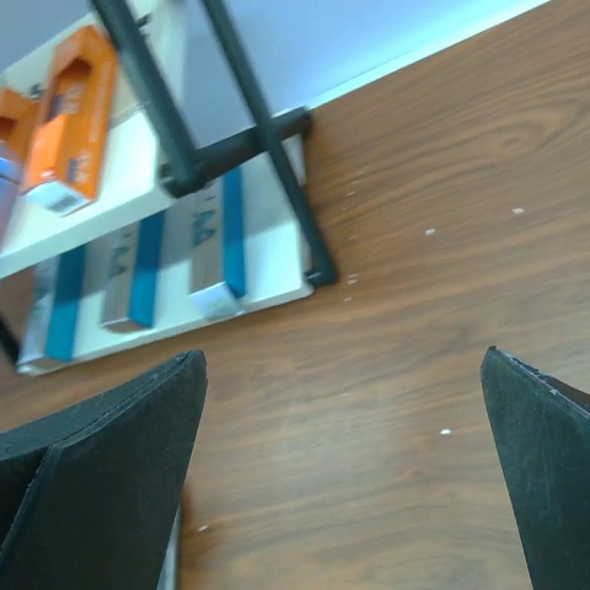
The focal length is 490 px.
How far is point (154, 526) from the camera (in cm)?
11.1
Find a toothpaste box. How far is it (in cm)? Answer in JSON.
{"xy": [218, 275], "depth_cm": 50.1}
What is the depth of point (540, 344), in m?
0.406
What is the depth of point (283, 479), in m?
0.474
